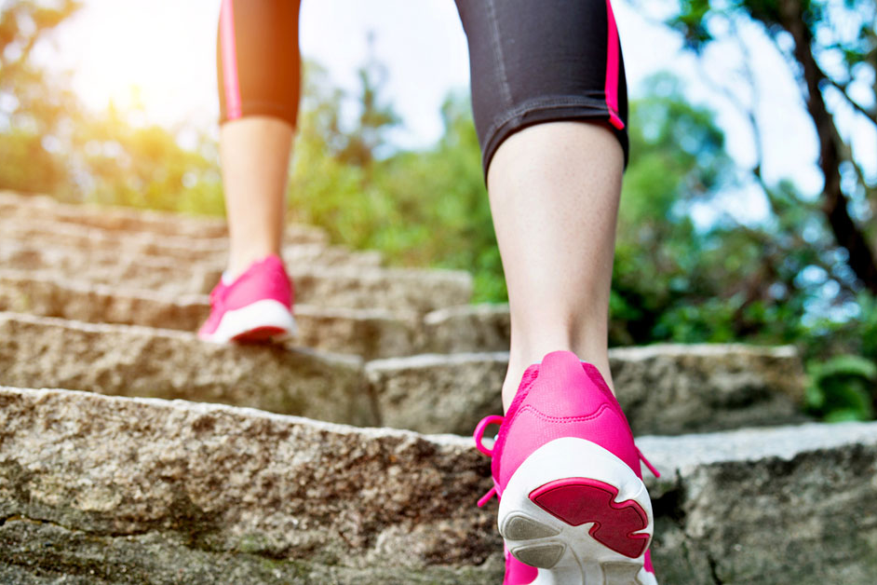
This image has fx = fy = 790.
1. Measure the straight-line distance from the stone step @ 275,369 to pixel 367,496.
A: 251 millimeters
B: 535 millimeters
A: 251 millimeters
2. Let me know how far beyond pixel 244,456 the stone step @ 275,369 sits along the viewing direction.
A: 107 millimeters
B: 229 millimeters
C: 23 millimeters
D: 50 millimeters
B: 229 millimeters
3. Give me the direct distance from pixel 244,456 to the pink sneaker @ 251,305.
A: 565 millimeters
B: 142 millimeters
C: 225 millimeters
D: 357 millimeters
C: 225 millimeters
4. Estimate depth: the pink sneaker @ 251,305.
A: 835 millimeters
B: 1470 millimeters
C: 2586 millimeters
A: 835 millimeters
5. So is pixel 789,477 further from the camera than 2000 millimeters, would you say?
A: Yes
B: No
B: No
